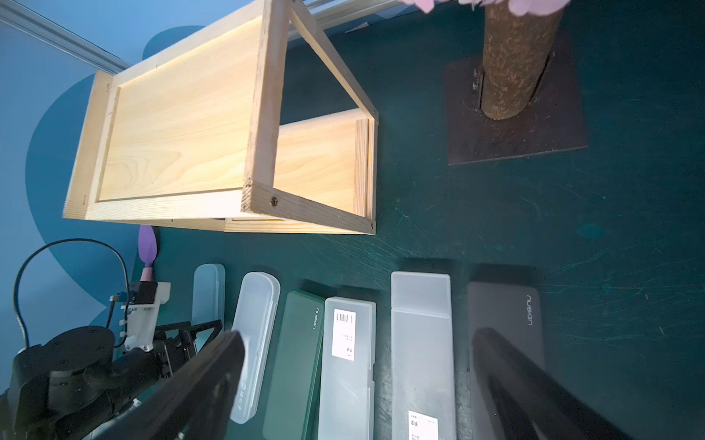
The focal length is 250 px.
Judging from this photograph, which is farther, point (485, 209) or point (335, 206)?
point (335, 206)

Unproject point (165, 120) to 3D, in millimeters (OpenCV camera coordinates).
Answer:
(-193, -88, 256)

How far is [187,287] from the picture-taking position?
0.528 meters

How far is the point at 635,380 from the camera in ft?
0.753

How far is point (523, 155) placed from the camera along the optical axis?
0.296m

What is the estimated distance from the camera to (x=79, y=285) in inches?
22.38

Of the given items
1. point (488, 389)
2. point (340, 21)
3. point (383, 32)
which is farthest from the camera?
point (383, 32)

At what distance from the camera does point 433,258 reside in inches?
12.72

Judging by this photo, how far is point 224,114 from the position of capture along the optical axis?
0.700 feet

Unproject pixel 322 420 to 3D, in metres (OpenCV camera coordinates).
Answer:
(-0.039, 0.265, 0.335)

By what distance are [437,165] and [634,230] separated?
20.5 cm

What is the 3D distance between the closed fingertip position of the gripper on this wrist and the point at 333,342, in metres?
0.275

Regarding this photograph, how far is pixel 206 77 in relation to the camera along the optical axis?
0.771 ft

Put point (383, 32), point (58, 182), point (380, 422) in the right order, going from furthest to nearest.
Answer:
1. point (58, 182)
2. point (383, 32)
3. point (380, 422)

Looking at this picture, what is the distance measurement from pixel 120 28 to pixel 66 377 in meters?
0.605

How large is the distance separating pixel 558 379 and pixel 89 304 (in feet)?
2.956

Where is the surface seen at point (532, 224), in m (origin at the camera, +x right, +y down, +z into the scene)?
(0.207, 0.014, 0.283)

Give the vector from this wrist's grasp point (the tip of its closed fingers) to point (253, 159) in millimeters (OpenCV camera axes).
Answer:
(-65, -83, 69)

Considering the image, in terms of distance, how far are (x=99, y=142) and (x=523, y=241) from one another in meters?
0.525

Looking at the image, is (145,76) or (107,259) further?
(107,259)

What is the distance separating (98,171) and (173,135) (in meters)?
0.143

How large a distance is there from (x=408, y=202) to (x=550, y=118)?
18.6cm

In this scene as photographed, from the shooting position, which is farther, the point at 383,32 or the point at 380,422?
the point at 383,32

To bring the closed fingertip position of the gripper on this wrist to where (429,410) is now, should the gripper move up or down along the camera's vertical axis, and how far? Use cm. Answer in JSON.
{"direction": "down", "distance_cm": 15.9}

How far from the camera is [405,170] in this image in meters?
0.359

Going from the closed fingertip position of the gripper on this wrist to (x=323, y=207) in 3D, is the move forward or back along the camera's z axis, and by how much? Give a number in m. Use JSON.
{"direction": "forward", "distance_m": 0.138}

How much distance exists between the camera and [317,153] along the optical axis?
1.328ft
